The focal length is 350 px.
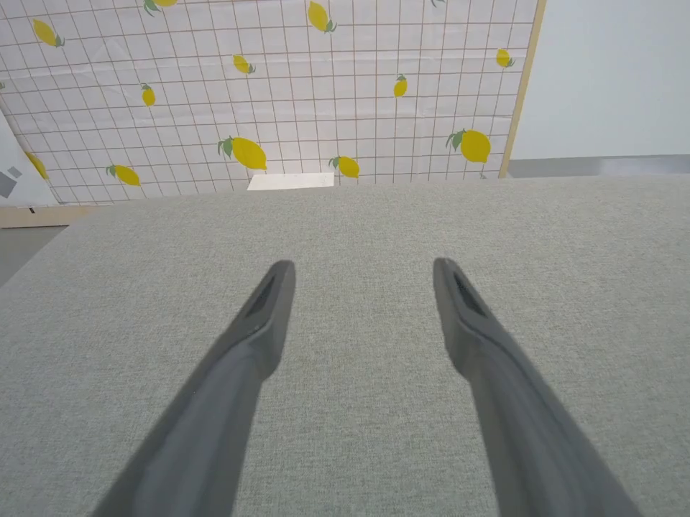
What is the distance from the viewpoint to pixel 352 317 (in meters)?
0.26

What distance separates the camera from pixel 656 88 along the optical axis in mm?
983

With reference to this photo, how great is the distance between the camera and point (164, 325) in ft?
0.87

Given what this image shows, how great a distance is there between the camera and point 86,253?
0.35 metres

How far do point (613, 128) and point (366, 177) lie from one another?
82.7cm

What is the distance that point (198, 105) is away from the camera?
83.2 centimetres

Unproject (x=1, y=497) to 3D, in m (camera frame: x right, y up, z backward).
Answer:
(-0.186, -0.131, -0.184)

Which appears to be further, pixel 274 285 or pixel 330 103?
pixel 330 103

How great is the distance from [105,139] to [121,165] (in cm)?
7.4

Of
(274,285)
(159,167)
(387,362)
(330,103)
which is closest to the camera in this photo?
(274,285)

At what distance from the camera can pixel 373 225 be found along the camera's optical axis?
1.154 feet

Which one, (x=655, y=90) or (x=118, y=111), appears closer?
(x=118, y=111)

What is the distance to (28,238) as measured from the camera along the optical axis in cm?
103.7

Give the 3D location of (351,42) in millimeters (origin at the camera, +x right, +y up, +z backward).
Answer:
(14, 480, -747)

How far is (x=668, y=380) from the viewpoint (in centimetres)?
20.8

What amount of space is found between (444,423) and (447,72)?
81.2cm

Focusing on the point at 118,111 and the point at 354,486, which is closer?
the point at 354,486

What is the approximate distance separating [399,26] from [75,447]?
855 mm

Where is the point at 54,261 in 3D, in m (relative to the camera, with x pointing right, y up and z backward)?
(-0.297, -0.002, -0.354)

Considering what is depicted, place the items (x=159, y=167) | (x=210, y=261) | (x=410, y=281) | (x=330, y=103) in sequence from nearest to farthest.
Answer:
1. (x=410, y=281)
2. (x=210, y=261)
3. (x=330, y=103)
4. (x=159, y=167)

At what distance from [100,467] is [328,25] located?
82.4 cm

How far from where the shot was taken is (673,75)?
3.142 ft

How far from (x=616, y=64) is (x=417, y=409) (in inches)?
48.33
